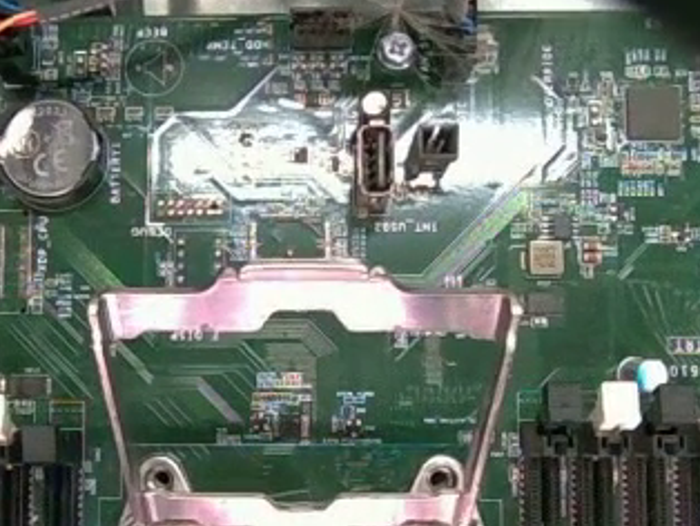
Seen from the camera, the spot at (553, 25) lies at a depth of nineteen centimetres.
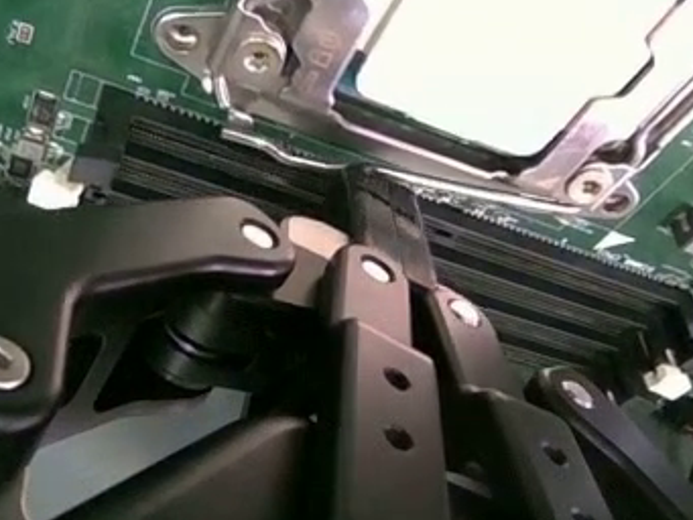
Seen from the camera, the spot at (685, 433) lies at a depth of twenty-three centimetres.
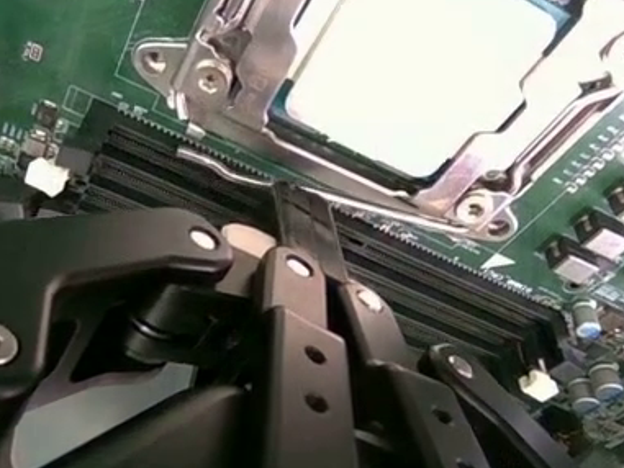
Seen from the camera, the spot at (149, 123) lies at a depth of fifteen centimetres.
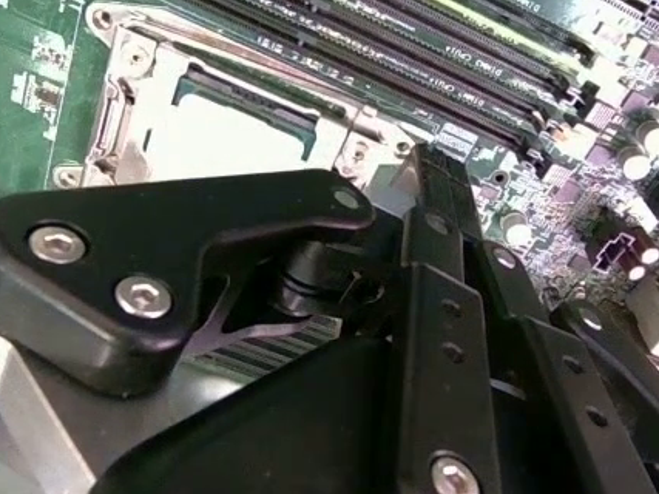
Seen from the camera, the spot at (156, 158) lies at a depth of nineteen centimetres.
